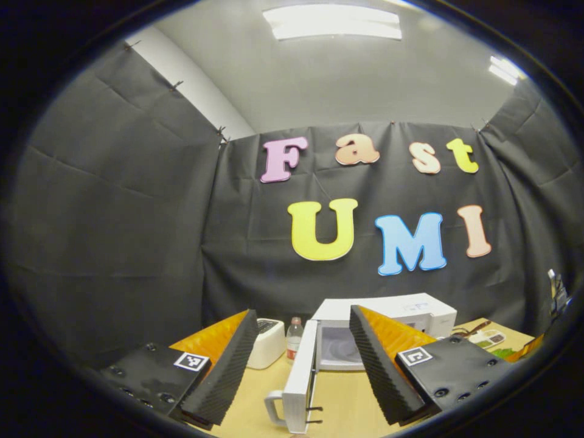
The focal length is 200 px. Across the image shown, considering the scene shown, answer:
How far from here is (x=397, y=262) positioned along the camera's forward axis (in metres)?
0.781

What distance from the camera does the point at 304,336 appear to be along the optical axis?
0.384 m

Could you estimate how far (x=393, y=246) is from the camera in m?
0.811

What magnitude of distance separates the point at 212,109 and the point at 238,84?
585mm

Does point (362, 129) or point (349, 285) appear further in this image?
point (362, 129)

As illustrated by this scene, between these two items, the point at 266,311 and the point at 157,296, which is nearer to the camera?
the point at 157,296

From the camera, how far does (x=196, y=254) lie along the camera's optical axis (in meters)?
0.930

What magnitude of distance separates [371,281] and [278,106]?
2663mm

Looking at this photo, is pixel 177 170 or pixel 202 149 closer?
pixel 177 170

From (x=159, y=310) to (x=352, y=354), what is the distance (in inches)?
31.53

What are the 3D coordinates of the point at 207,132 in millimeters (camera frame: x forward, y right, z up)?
(1147, -594, 682)

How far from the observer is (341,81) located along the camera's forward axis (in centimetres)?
177.4

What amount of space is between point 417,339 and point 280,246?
2.839ft

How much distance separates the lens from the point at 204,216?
3.408 ft

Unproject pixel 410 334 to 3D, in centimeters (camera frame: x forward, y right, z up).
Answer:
(8.1, 7.1, -7.9)

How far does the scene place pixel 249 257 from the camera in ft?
3.046

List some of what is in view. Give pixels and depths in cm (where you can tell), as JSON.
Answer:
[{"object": "small clear bottle", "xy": [294, 337]}, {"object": "divided dish", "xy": [485, 337]}, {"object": "white toaster", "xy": [266, 344], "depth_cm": 52.7}, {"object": "white microwave oven", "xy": [396, 313], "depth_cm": 45.4}, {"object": "microwave door", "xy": [300, 386]}, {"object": "wooden worktop", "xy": [336, 399]}]

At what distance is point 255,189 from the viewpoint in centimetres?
110.7
